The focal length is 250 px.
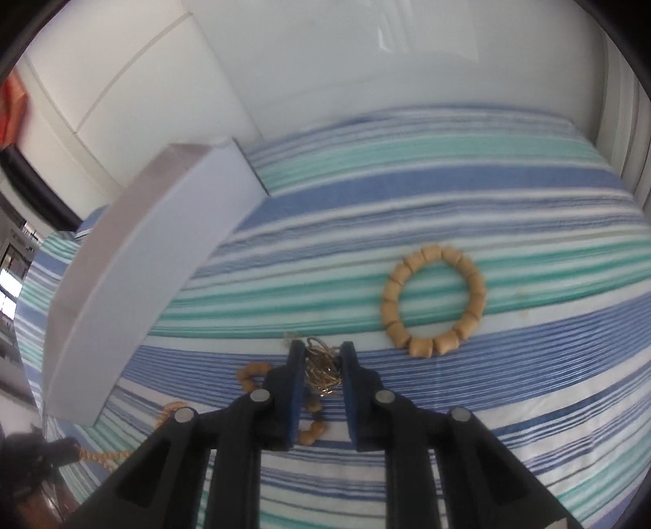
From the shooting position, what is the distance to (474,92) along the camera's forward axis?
0.287m

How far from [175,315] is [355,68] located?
18.00 inches

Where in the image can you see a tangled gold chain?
[322, 370]

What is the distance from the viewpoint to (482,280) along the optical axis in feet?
0.525

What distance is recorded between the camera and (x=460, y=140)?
0.270 meters

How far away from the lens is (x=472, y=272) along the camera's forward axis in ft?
0.551

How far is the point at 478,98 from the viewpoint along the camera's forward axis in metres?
0.294

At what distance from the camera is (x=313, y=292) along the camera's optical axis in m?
0.221

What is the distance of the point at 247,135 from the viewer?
1.465 feet

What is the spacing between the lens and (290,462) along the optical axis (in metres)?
0.150

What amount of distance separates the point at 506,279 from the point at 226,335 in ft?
0.839

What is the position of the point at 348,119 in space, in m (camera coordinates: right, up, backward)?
(0.048, 0.293, -0.387)

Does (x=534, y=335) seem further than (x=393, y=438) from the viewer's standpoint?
Yes

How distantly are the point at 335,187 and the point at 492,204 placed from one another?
0.181 m

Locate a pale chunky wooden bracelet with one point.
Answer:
(433,301)

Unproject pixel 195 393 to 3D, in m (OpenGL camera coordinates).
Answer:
(-0.123, -0.109, -0.203)

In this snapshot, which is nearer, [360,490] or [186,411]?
[186,411]

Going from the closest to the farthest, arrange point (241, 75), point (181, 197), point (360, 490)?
point (360, 490), point (181, 197), point (241, 75)

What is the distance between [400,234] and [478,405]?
161mm
